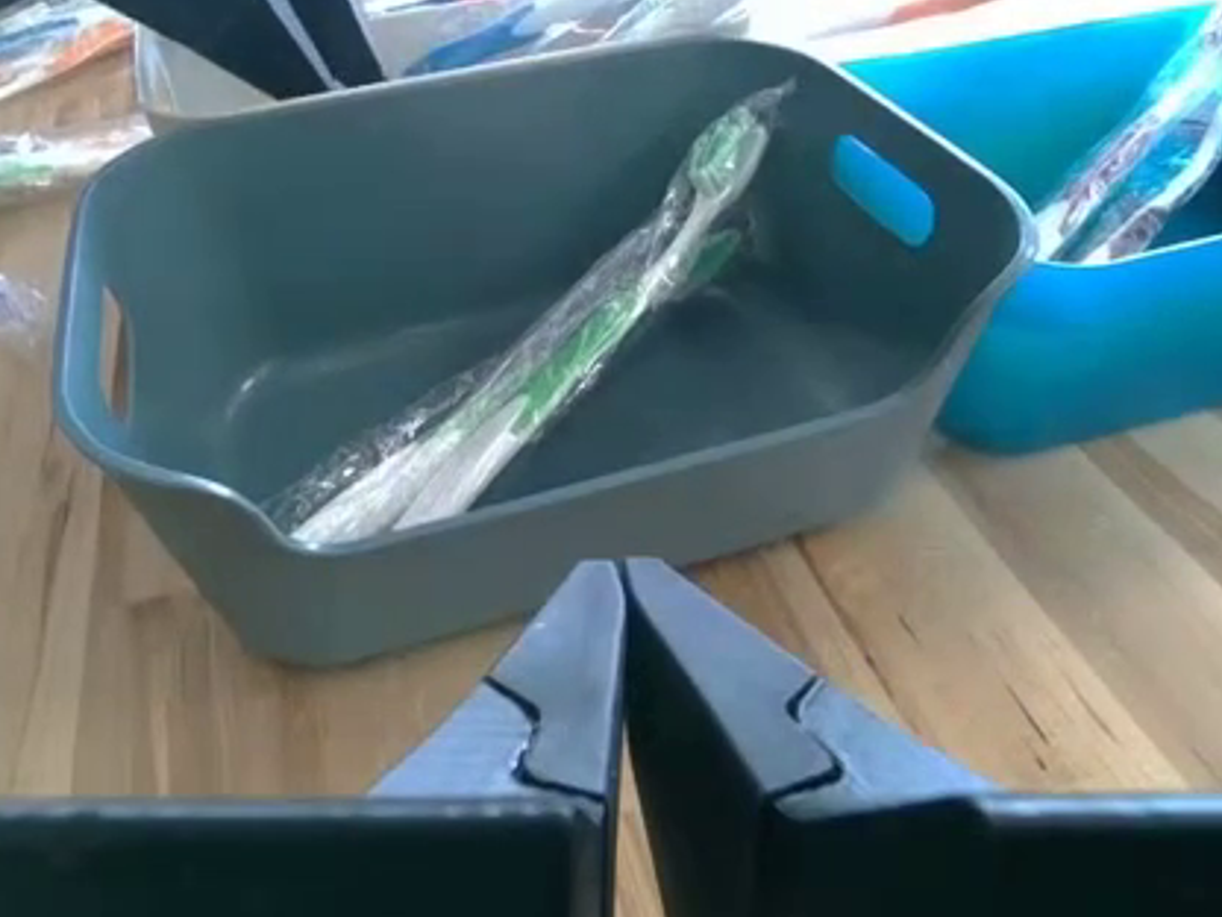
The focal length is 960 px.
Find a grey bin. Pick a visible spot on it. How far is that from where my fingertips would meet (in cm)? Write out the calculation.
Where the fingertips would meet: pixel (634, 591), depth ≈ 10.9 cm
Grey bin: pixel (330, 239), depth ≈ 28.9 cm
Forward = object depth - fingertip depth = 28.9 - 10.9 = 18.0 cm
Right of the fingertips ≈ -7.5 cm
Down from the fingertips ≈ -7.6 cm
Distance = √(forward² + right² + down²) = √(18.0² + (-7.5)² + (-7.6)²) = 20.9 cm
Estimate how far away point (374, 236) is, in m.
0.292
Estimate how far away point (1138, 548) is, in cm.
23.3
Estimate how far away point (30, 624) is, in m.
0.234
